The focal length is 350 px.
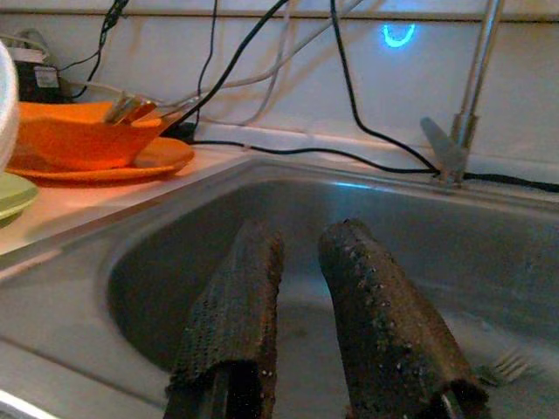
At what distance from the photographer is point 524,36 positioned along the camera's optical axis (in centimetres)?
40.3

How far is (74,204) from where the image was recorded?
0.288 m

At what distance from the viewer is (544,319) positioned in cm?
37.9

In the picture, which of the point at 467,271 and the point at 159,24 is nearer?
the point at 467,271

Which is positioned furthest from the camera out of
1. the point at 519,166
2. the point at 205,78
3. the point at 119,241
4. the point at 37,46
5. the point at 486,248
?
the point at 37,46

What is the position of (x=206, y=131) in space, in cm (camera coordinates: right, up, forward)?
(-11.8, 11.9, 56.6)

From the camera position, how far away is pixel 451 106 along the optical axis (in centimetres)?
44.7

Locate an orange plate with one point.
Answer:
(156, 156)

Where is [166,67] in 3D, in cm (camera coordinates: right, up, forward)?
(-18.3, 22.3, 56.3)

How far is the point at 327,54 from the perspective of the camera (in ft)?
1.563

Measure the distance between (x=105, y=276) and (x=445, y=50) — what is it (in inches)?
17.72

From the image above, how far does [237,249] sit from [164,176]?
328mm

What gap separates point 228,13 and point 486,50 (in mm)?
338

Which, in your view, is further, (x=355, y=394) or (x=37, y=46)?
(x=37, y=46)

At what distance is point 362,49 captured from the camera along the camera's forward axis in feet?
1.512

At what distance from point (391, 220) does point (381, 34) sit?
24.2 centimetres

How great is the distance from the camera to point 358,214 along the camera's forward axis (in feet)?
1.411

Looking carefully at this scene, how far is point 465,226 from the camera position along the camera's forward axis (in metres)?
0.394
